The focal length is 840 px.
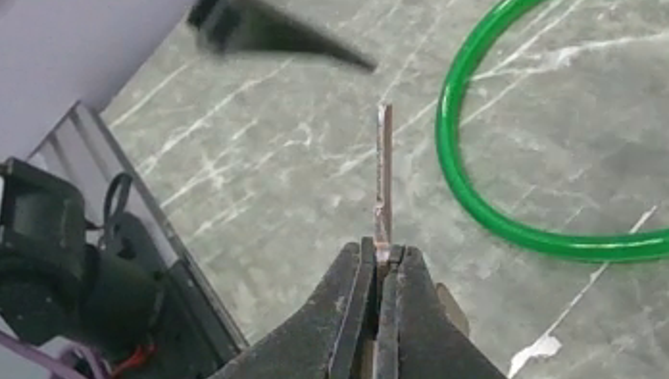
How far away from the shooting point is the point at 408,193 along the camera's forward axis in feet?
1.687

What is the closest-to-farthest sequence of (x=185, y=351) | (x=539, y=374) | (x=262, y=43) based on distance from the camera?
(x=262, y=43)
(x=539, y=374)
(x=185, y=351)

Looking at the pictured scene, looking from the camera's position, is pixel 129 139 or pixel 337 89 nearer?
pixel 337 89

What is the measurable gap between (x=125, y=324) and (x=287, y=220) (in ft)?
0.411

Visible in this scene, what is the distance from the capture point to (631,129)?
17.11 inches

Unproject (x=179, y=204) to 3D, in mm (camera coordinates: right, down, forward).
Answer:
(-117, 11, 654)

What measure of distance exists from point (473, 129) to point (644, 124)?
0.109 m

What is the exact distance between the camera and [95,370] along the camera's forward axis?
0.600 m

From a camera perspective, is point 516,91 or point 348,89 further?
point 348,89

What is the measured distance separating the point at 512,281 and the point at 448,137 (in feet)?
0.350

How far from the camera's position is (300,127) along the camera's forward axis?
60.8 cm

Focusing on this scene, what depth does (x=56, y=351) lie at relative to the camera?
643 millimetres

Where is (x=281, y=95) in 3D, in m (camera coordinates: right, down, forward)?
(-0.039, -0.072, 0.639)

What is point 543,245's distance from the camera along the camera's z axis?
1.397 ft

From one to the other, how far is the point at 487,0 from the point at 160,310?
0.305 metres

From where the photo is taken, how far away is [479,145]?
496 millimetres

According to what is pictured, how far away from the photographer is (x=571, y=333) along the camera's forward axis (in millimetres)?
405

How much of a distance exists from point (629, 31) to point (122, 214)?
16.26 inches

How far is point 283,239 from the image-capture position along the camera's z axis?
22.24 inches

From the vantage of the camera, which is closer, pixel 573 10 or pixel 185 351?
pixel 573 10

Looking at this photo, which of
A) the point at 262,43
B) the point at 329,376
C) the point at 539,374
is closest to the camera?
the point at 329,376

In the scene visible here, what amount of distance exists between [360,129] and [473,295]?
0.163 meters

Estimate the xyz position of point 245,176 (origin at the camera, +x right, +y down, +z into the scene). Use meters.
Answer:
(-0.064, -0.010, 0.621)
